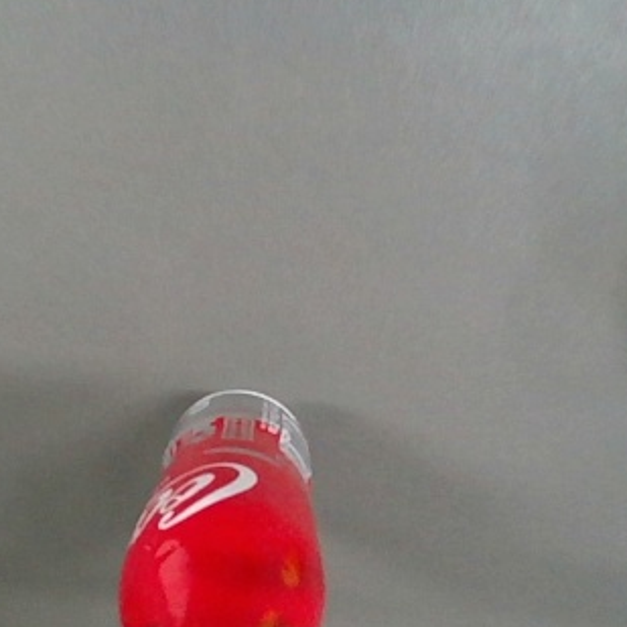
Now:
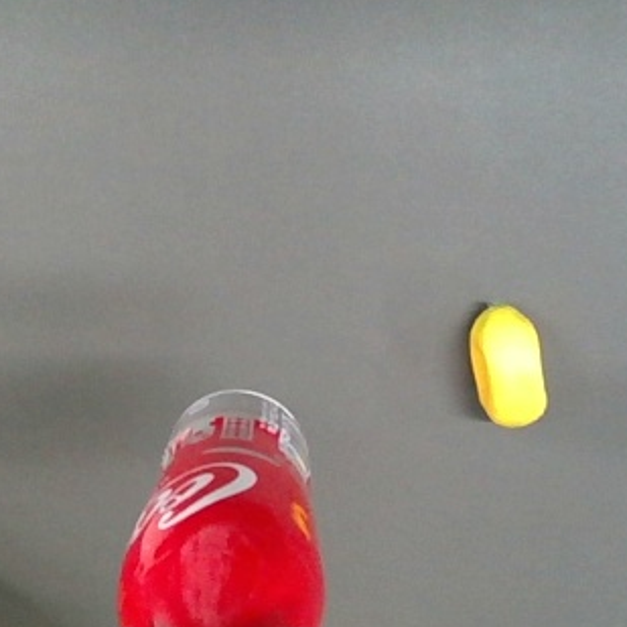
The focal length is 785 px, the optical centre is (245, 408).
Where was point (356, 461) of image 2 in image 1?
[458, 455]
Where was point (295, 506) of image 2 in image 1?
moved
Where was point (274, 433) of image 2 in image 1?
moved
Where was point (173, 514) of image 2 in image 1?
moved
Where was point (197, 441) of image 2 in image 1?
moved
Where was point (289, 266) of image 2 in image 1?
[380, 83]
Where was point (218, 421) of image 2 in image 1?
moved
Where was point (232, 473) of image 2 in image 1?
moved
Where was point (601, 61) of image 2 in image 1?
out of view
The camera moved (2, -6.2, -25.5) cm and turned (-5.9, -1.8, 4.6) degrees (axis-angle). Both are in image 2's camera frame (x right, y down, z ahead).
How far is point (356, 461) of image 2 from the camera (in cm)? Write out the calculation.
Same point in image 1: (458, 455)
Lens distortion: small
Without the rotation = (458, 455) rotated by (5.9, 1.8, -4.6) degrees = (485, 356)
Parallax in x = 485 − 356 = 129 px
Pixels from centre = 485 − 245 = 240 px
Depth = (focal length × move right − pixels from centre × move ahead) / parallax = (785 × 2 − 240 × (-25.5)) / 129 = (1570 − (-6120)) / 129 = 7690 / 129 = 59.6 cm
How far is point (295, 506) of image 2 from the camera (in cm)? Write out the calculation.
Same point in image 1: it moved, so can't triangulate
Depth ≈ 19.9 cm
